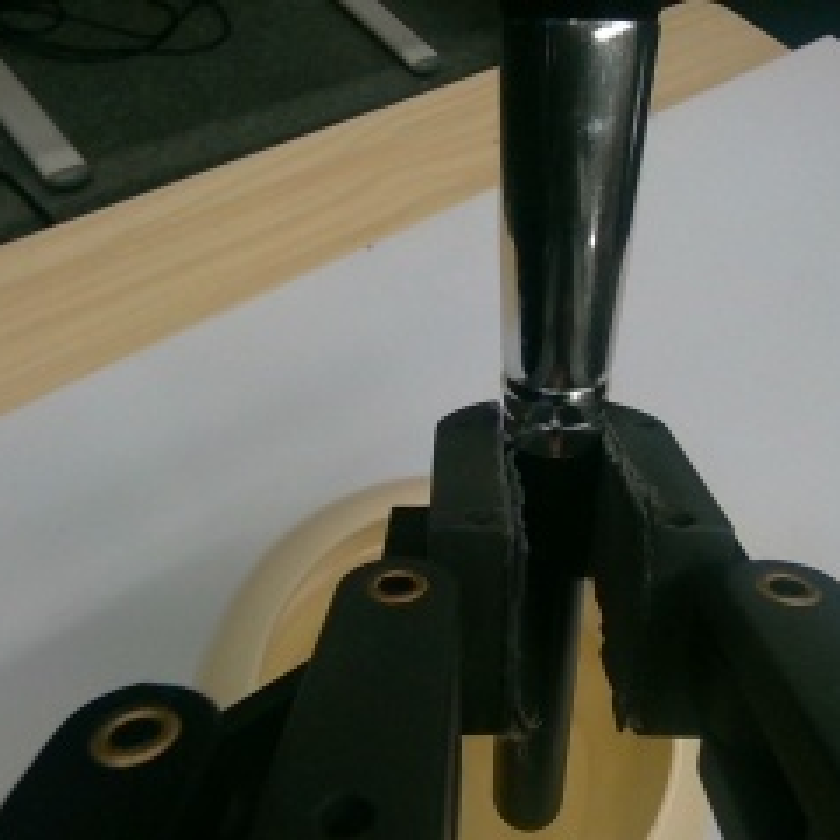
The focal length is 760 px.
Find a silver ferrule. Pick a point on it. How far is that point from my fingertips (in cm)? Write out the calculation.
Where the fingertips would meet: pixel (544, 470), depth ≈ 11.4 cm
Silver ferrule: pixel (575, 61), depth ≈ 7.2 cm
Ahead = object depth - fingertip depth = 7.2 - 11.4 = -4.2 cm
Right of the fingertips ≈ -0.1 cm
Down from the fingertips ≈ -4.1 cm
Straight-line distance = √(ahead² + right² + down²) = √((-4.2)² + (-0.1)² + (-4.1)²) = 5.9 cm
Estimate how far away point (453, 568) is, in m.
0.078
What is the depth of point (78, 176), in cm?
117.0
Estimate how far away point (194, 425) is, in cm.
27.0
